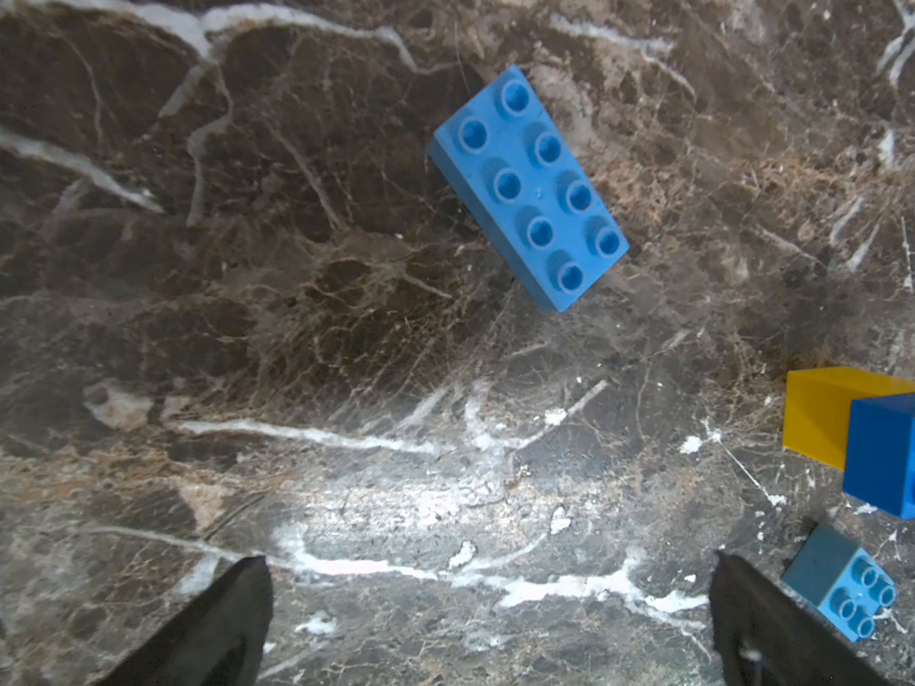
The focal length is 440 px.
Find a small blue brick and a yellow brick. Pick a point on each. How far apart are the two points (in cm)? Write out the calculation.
Small blue brick: at (501, 153), depth ≈ 13.0 cm
Yellow brick: at (821, 391), depth ≈ 17.5 cm
Difference across the image ≈ 14.7 cm
Depth difference = 17.5 - 13.0 = 4.5 cm
Total distance = sqrt(difference across the image^2 + depth difference^2) = sqrt(14.7^2 + 4.5^2) = 15.4 cm
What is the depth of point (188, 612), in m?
0.075
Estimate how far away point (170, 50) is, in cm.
12.1
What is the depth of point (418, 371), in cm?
15.1
